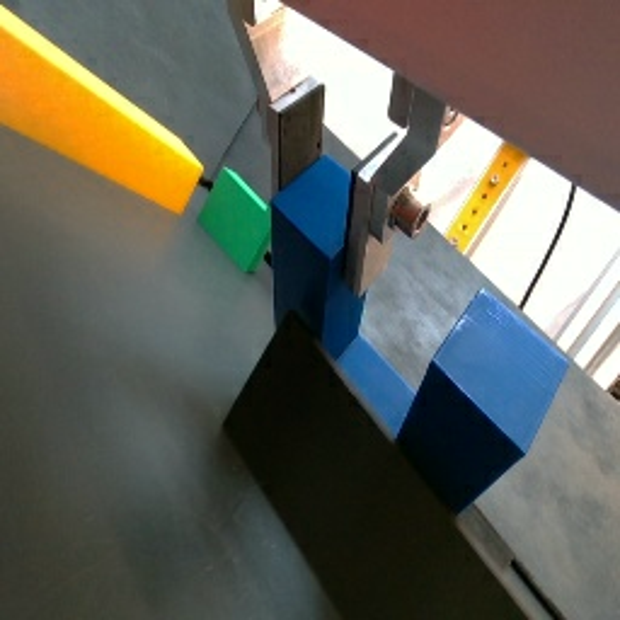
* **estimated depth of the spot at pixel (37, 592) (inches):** 3.0
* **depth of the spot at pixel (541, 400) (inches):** 4.1
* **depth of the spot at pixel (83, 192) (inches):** 8.6
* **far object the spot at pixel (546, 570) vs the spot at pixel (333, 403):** spot at pixel (546, 570)
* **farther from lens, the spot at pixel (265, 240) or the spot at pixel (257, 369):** spot at pixel (265, 240)
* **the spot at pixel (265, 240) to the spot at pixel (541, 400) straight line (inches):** 10.4
